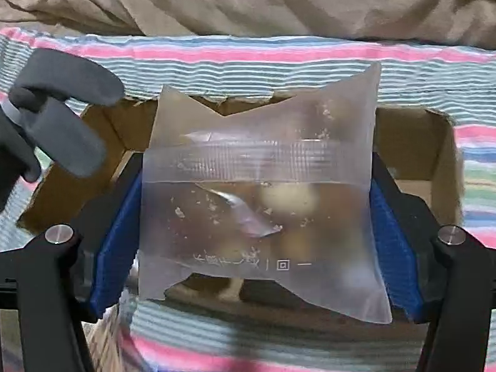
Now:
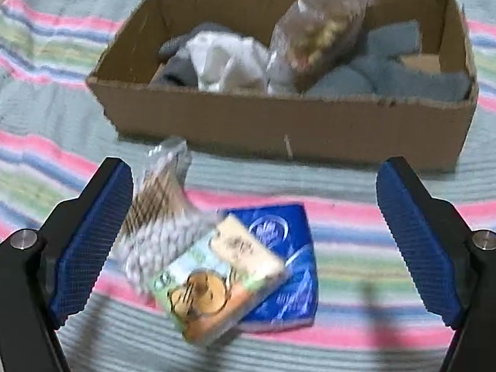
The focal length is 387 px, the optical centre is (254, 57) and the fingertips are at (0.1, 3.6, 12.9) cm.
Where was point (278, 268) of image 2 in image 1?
out of view
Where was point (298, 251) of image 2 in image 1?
out of view
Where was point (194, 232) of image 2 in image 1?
out of view
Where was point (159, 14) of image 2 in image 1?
[107, 121]
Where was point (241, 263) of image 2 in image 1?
out of view
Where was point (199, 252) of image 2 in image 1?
out of view
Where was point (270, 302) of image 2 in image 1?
out of view
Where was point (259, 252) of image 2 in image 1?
out of view
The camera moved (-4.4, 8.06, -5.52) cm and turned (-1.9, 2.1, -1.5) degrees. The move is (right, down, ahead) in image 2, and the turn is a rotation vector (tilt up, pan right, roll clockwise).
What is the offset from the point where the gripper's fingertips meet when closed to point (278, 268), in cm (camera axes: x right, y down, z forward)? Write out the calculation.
In image 1: out of view, so can't triangulate
Estimated depth ≈ 16.9 cm
Right of the camera ≈ 1.2 cm
Down from the camera ≈ 10.3 cm
Offset = (right, down, depth) - fingertips = (1.2, 10.3, 16.9) - (0.1, 3.6, 12.9) = (1.1, 6.7, 4.0) cm
If I closed now, would that point be between the fingertips? no
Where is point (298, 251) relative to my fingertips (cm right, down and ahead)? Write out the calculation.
In image 1: out of view, so can't triangulate
Estimated depth ≈ 19.1 cm
Right of the camera ≈ 2.4 cm
Down from the camera ≈ 10.6 cm
Offset = (right, down, depth) - fingertips = (2.4, 10.6, 19.1) - (0.1, 3.6, 12.9) = (2.3, 7.0, 6.2) cm
If I closed now, would that point be between the fingertips? no
